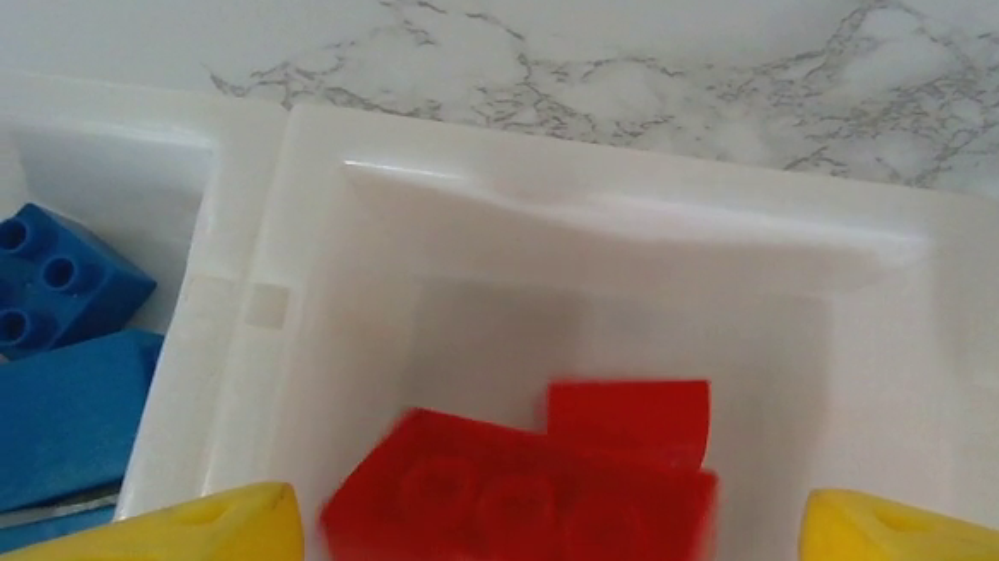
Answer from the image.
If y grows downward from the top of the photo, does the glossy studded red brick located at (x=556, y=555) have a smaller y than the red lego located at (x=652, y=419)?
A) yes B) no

B) no

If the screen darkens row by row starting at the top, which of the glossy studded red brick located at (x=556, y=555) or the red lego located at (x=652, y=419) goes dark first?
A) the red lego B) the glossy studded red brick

A) the red lego

